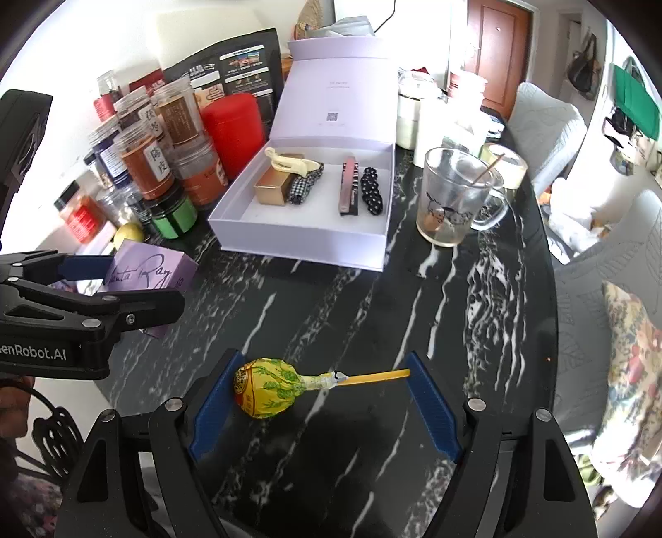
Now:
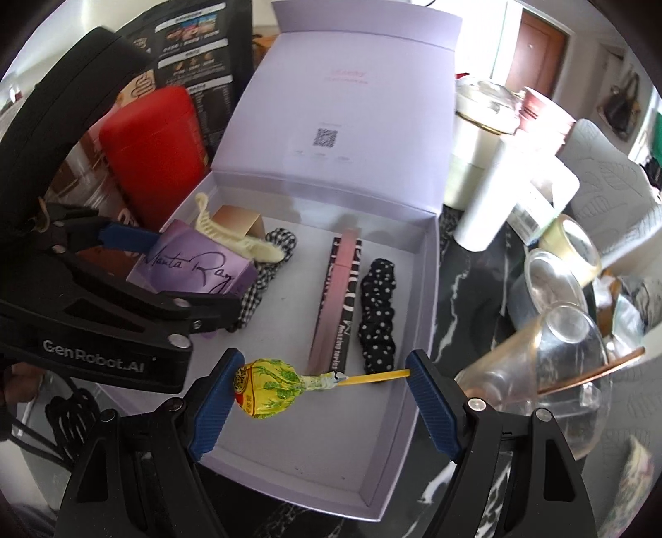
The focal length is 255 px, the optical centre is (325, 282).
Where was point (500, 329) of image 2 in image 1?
hidden
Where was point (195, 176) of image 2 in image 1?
[260, 144]
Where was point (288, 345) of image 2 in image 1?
[326, 207]
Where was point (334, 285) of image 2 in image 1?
[346, 175]
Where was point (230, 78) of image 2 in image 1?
[271, 90]
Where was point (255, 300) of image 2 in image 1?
[306, 192]
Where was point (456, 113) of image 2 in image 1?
[399, 94]
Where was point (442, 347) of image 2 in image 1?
[410, 205]
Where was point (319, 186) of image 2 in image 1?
[332, 139]
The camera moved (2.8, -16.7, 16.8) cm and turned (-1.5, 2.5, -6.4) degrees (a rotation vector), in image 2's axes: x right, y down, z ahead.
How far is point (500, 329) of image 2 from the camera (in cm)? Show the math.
Same point in image 1: hidden, so can't triangulate
Depth by eye ≈ 20.2 cm
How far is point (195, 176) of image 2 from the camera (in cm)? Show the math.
Same point in image 1: (260, 144)
Lens distortion: too large to triangulate
Depth by eye ≈ 21.5 cm
